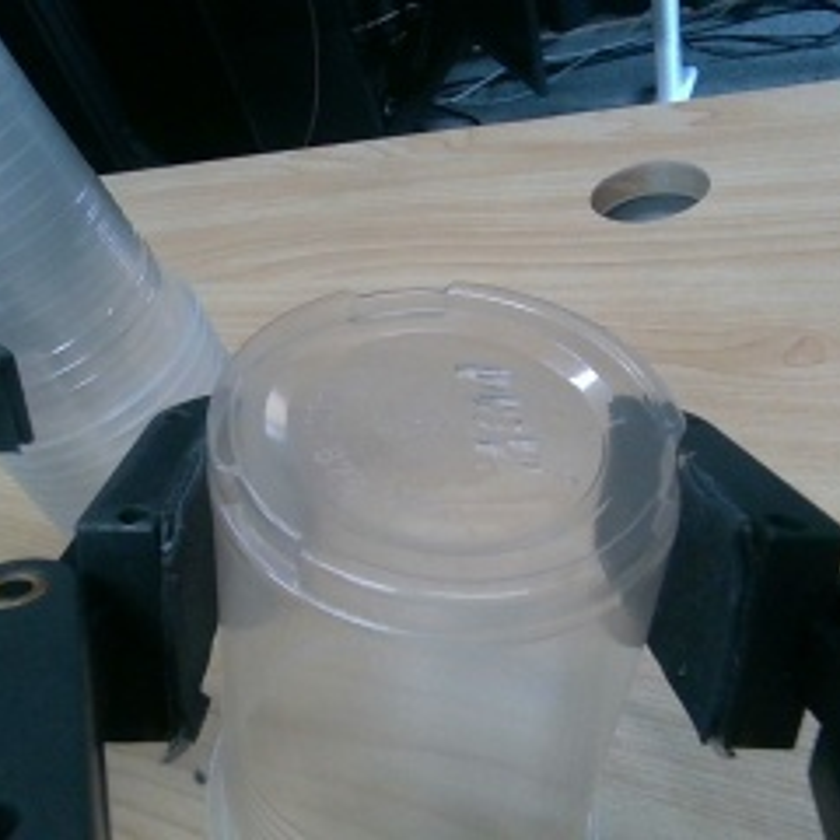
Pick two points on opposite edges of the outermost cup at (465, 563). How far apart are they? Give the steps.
True span ≈ 4.8 cm
Endpoints: (218, 563), (663, 563)
Apparent span = 663 − 218 = 445 px
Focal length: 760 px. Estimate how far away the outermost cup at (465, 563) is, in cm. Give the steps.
Distance from the camera = focal length × true span ÷ apparent span = 760 × 4.8 ÷ 445 = 8.2 cm
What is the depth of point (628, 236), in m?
0.322
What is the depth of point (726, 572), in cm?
7.7
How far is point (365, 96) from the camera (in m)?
1.585
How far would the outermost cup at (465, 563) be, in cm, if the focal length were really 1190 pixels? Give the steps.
Distance from the camera = focal length × true span ÷ apparent span = 1190 × 4.8 ÷ 445 = 12.8 cm
